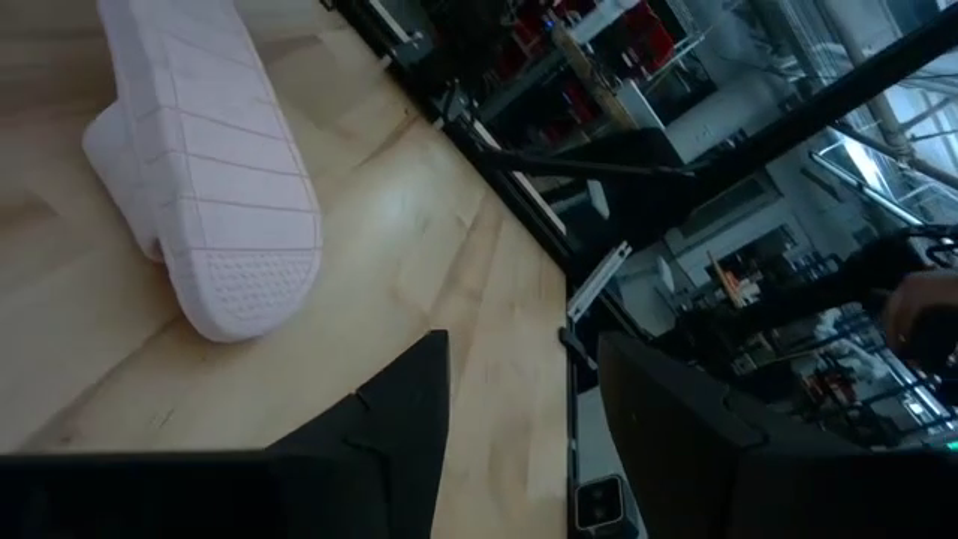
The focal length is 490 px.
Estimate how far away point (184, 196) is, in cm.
22.1
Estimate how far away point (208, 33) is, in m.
0.276
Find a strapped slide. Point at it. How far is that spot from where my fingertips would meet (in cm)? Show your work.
Where the fingertips would meet: at (527, 358), depth ≈ 11.0 cm
Strapped slide: at (190, 150), depth ≈ 23.2 cm
Forward = object depth - fingertip depth = 23.2 - 11.0 = 12.2 cm
Right of the fingertips ≈ -15.1 cm
Down from the fingertips ≈ -7.9 cm
Total distance = √(forward² + right² + down²) = √(12.2² + (-15.1)² + (-7.9)²) = 21.0 cm
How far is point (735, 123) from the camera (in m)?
4.220
